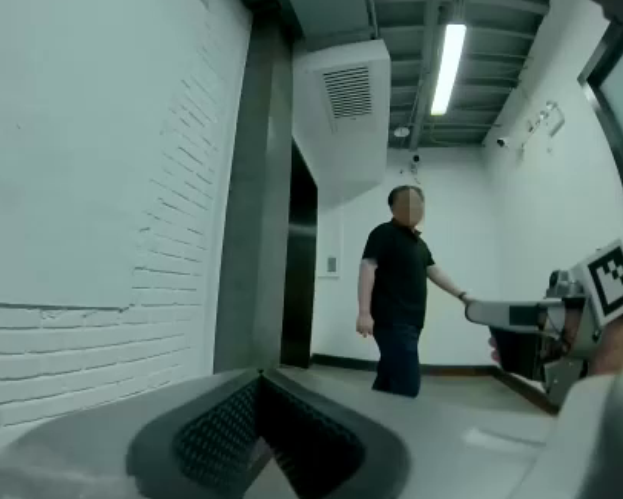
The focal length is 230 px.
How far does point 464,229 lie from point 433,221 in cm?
46.7

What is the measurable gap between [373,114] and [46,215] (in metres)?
2.39

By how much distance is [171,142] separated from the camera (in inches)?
28.82

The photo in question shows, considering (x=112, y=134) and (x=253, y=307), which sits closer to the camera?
(x=112, y=134)

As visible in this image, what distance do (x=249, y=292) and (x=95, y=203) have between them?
0.69 m

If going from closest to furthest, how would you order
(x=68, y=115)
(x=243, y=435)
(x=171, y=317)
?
(x=243, y=435) < (x=68, y=115) < (x=171, y=317)

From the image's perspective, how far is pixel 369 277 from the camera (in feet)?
4.52

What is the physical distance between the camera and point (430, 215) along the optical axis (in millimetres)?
3256

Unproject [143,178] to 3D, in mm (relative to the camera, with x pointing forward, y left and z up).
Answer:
(617, 546, 243)

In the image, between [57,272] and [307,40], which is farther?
[307,40]

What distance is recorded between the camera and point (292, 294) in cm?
279.9

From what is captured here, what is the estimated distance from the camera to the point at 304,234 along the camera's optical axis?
3053 millimetres

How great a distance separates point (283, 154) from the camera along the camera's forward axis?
1.32 m

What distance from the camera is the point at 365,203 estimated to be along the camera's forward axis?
3.38 m

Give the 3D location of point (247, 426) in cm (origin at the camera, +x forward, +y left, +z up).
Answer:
(8.8, 2.5, -8.1)

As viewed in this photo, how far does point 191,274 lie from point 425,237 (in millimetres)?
3148

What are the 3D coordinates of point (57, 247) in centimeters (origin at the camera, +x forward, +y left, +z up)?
(35.0, 60.7, 0.3)

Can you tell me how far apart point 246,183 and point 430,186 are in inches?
122.23

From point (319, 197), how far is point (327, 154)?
844 millimetres

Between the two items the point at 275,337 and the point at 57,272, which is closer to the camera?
the point at 57,272

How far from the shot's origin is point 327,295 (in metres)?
3.21

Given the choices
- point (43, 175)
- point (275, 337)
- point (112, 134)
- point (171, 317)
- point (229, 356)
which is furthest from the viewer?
point (275, 337)

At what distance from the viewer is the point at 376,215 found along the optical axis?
3330mm
